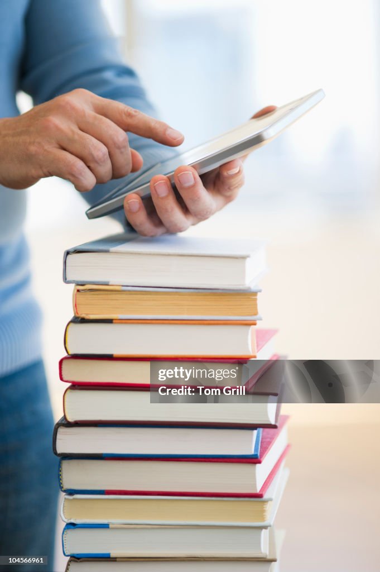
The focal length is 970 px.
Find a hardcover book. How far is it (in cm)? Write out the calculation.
Pixel: (179, 472)
Opposite edges: (59, 482), (280, 463)
Size in the image = √((280 - 59)² + (482 - 463)²) = 222 px
Actual size ≈ 17.2 cm
Distance = focal length × actual size / size in the image = 970 × 17.2 / 222 = 75.2 cm
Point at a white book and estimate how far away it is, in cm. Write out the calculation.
Pixel: (166, 261)
Opposite edges: (63, 263), (265, 263)
Size in the image = 265 - 63 = 202 px
Actual size ≈ 15.6 cm
Distance = focal length × actual size / size in the image = 970 × 15.6 / 202 = 74.9 cm
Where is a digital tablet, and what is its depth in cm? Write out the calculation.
Pixel: (212, 152)
Opposite edges: (86, 213), (324, 96)
Size in the image = √((324 - 86)² + (213 - 96)²) = 265 px
Actual size ≈ 22.6 cm
Distance = focal length × actual size / size in the image = 970 × 22.6 / 265 = 82.7 cm
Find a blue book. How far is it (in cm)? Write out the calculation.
Pixel: (154, 441)
Opposite edges: (53, 439), (259, 444)
Size in the image = √((259 - 53)² + (444 - 439)²) = 206 px
Actual size ≈ 15.9 cm
Distance = focal length × actual size / size in the image = 970 × 15.9 / 206 = 74.9 cm
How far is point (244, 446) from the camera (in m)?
0.745
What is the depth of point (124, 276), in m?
0.748
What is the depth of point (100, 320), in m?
0.751
